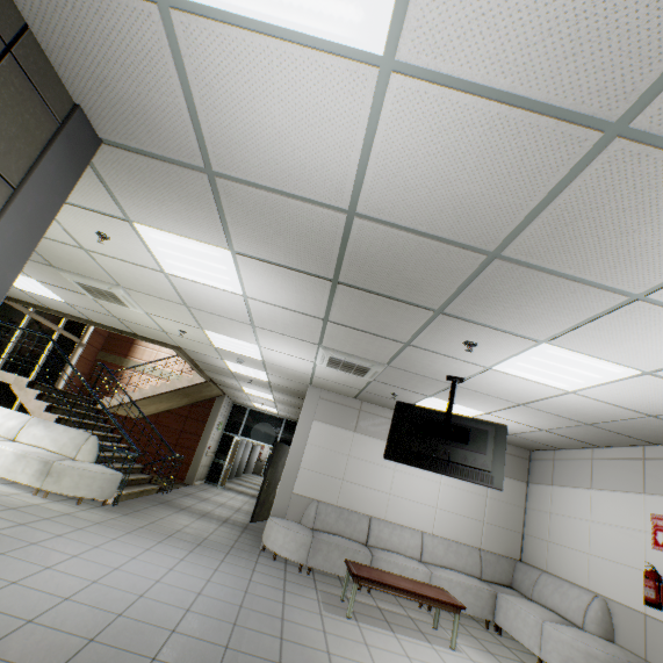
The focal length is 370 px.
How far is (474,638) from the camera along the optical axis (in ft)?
18.2

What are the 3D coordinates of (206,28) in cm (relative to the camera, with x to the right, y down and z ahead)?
(-55, -134, 165)

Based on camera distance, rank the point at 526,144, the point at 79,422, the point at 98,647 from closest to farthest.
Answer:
the point at 526,144
the point at 98,647
the point at 79,422

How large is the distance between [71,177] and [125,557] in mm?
4537

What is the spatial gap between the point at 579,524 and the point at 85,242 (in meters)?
8.46

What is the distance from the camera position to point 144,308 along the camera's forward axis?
6049 millimetres

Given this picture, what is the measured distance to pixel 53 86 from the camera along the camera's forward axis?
6.89ft

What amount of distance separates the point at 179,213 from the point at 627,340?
3.83 meters

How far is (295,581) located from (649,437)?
5507mm

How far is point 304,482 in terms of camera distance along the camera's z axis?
749cm

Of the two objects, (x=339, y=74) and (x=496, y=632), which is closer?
(x=339, y=74)

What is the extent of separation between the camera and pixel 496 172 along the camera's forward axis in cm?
194

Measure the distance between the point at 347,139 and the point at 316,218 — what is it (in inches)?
29.4

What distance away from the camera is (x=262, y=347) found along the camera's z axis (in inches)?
248

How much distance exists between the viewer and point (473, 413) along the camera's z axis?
6.57 metres

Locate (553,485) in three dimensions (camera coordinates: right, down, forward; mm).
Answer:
(4268, 2983, 7179)

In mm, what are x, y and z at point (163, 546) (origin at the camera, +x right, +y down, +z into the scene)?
(-2517, 3215, 5449)

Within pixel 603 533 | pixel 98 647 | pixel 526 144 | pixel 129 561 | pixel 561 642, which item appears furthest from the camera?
pixel 603 533

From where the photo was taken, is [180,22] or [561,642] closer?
[180,22]

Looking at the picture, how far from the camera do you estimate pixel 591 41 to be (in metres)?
1.35

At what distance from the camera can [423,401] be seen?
22.0 feet

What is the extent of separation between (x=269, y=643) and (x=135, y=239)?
167 inches

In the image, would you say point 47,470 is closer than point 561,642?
No
